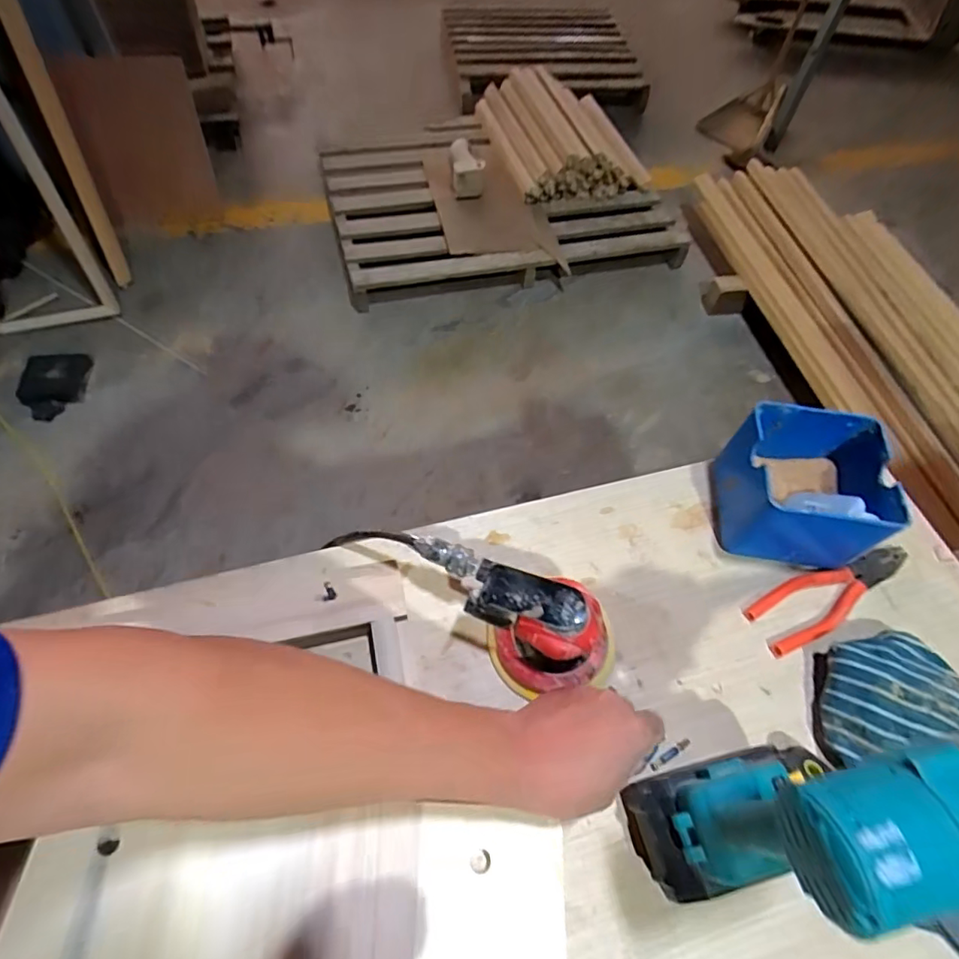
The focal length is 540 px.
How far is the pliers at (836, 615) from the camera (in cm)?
53.4
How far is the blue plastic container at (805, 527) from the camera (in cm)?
54.3
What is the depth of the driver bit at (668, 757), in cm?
45.3
